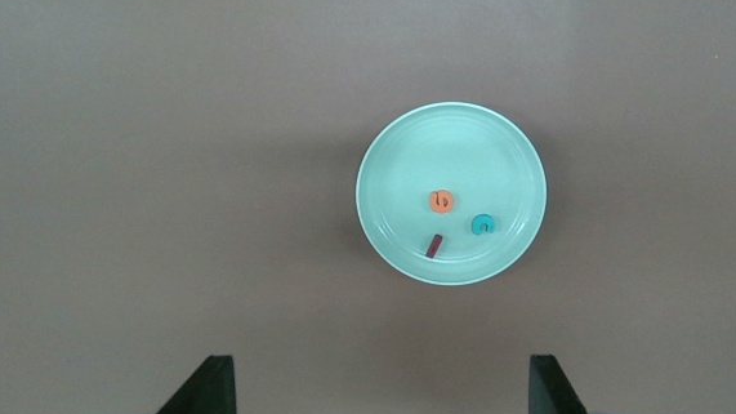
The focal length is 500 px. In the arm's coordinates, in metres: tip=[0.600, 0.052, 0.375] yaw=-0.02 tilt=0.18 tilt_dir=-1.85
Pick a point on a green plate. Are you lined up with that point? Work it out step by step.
Green plate: pixel (458, 148)
Spot straight below the gripper: (421, 143)
Error right in the picture ≈ 0.039 m
Error up in the picture ≈ -0.005 m
Picture right, in the arm's axes = (cos(yaw), sin(yaw)) = (cos(-0.02), sin(-0.02)) = (1.000, -0.020)
Picture up, in the arm's axes = (-sin(yaw), cos(yaw)) = (0.020, 1.000)
Move = error right × picture right + error up × picture up = 0.039 × (1.000, -0.020) + (-0.005) × (0.020, 1.000) = (0.039, -0.006) m
New position = tip + move = (0.600, 0.052) + (0.039, -0.006) = (0.639, 0.046) m
Length of the move = √(0.039² + (-0.006)²) = 0.039 m
Lined up (within 0.02 m)? 0.039 ≥ 0.02, so no
